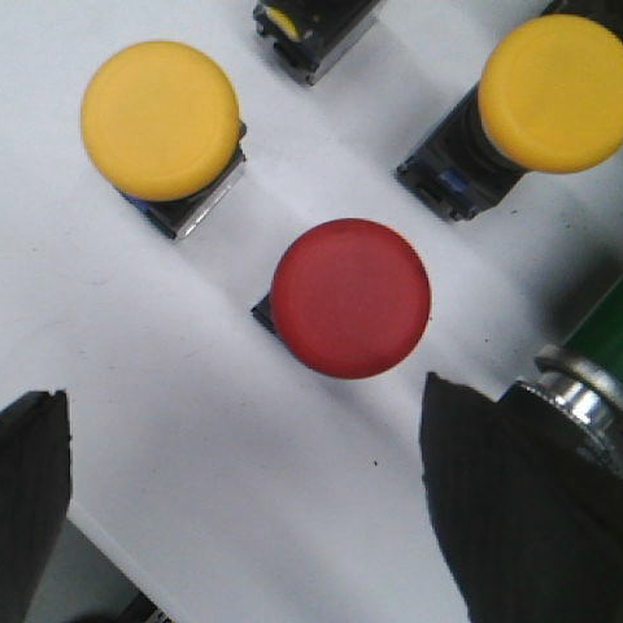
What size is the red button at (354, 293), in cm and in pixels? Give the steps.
Real size ≈ 3.8 cm
Endpoints: (294, 354), (406, 242)
Size in pixels = √((406 - 294)² + (354 - 242)²) = 158 px
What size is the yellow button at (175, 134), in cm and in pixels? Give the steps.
Real size ≈ 3.8 cm
Endpoints: (104, 63), (216, 175)
Size in pixels = √((216 - 104)² + (175 - 63)²) = 158 px
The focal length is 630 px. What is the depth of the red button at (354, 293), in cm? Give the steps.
Distance = focal length · real size / size in pixels = 630 · 3.8 / 158 = 15.2 cm
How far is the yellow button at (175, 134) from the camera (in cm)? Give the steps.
Distance = focal length · real size / size in pixels = 630 · 3.8 / 158 = 15.2 cm
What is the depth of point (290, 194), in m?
0.227
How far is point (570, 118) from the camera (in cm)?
15.2
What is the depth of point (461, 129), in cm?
18.7
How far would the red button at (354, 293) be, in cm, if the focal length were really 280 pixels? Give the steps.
Distance = focal length · real size / size in pixels = 280 · 3.8 / 158 = 6.7 cm
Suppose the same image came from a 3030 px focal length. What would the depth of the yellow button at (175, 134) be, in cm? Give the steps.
Distance = focal length · real size / size in pixels = 3030 · 3.8 / 158 = 72.9 cm
